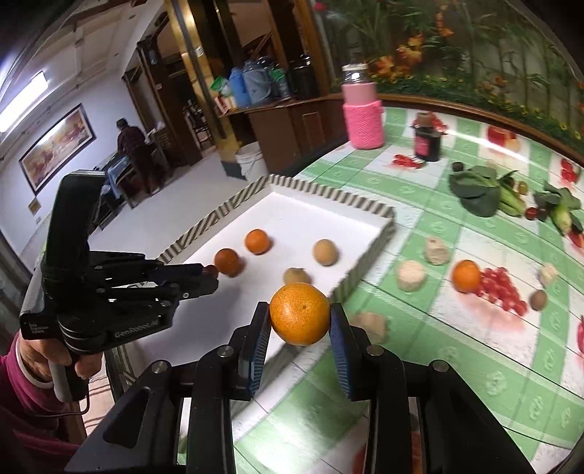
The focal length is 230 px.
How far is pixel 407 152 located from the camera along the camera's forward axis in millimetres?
390

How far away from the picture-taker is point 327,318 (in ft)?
0.353

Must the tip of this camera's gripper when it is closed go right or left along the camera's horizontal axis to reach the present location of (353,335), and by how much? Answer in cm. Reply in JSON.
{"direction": "right", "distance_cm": 2.2}

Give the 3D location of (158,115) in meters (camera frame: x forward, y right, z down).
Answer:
(3.066, -2.626, -2.569)

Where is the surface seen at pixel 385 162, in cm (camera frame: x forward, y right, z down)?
(37.4, 16.3, -16.6)

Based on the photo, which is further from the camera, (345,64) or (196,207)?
(196,207)

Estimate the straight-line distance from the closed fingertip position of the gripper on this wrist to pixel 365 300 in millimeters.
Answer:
99

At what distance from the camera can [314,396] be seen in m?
0.152

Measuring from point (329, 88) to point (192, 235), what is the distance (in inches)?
52.70

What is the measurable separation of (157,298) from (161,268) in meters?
0.050

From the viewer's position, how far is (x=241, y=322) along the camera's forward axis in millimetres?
214

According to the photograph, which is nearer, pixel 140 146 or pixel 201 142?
pixel 140 146

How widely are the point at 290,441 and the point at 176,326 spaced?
178mm

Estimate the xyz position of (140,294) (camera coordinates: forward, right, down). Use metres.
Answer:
(0.126, -0.109, 0.030)

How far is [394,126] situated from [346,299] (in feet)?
1.617

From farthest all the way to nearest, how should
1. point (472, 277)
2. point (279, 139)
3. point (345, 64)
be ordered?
1. point (279, 139)
2. point (345, 64)
3. point (472, 277)

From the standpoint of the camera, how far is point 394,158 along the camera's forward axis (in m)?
0.378

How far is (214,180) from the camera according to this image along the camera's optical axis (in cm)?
241.6

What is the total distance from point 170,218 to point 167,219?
5.3 centimetres

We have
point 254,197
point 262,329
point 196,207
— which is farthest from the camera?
point 196,207

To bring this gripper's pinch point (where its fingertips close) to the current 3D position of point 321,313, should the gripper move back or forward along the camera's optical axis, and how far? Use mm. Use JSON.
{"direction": "back", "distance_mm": 24}

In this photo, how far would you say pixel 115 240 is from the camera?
2189mm

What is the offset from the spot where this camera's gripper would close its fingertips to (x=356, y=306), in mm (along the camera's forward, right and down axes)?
(73, 53, 15)

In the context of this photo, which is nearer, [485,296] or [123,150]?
[485,296]

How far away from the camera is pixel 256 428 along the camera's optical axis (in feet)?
0.457

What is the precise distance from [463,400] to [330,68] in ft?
5.059

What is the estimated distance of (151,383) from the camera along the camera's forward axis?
0.054 m
